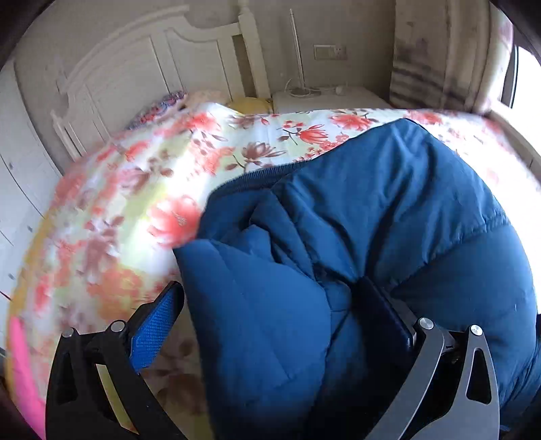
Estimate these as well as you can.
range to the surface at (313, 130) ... 329mm.
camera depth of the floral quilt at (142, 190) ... 226mm.
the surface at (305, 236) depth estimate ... 108mm.
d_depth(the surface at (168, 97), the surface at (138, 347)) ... 667mm.
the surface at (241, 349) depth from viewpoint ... 68mm.
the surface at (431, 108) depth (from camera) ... 607mm.
